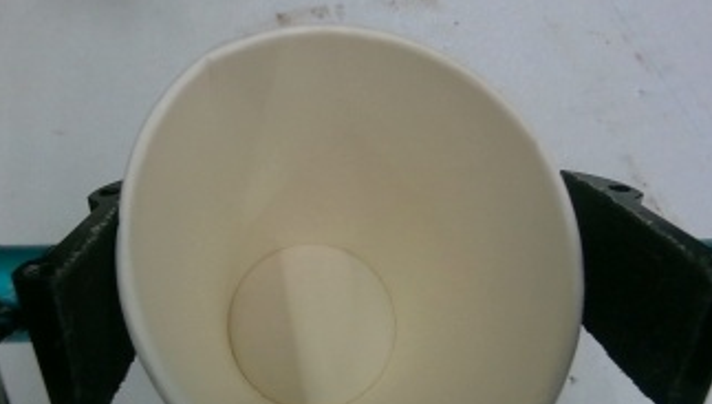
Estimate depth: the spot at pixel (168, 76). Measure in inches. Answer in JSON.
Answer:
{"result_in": 7.5}
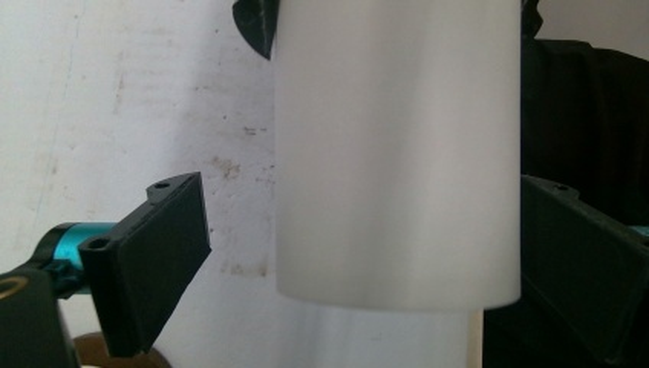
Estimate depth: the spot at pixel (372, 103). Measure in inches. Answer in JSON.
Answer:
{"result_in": 2.9}
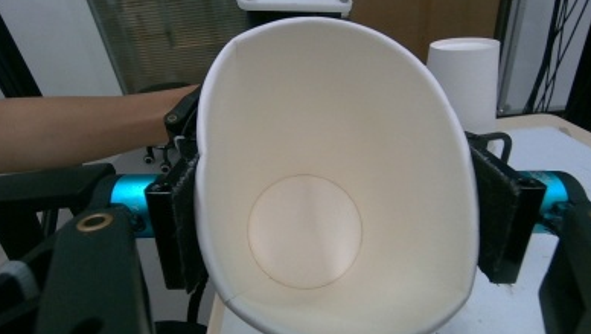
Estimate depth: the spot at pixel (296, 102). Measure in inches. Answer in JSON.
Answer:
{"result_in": 4.7}
